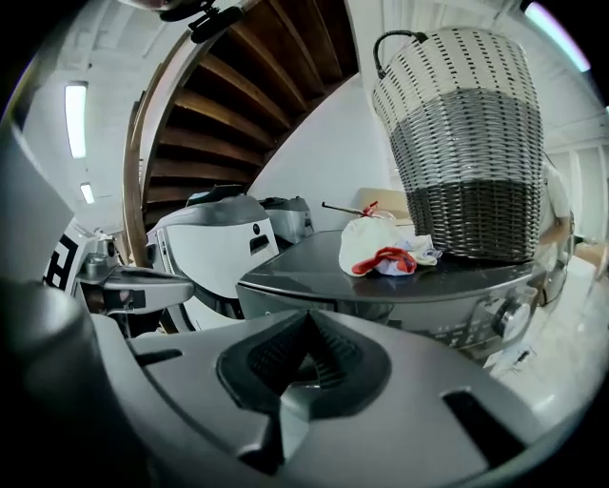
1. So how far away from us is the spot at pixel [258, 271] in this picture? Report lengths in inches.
I'd say 12 inches.
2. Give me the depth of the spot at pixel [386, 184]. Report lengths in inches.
56 inches from the camera.
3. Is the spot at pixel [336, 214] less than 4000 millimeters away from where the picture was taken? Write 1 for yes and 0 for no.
1
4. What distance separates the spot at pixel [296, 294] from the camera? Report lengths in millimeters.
The spot at pixel [296, 294] sits about 202 millimeters away.
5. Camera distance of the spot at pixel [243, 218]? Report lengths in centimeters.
59 centimeters from the camera.
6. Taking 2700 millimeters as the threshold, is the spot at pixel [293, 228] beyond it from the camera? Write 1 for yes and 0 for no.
0
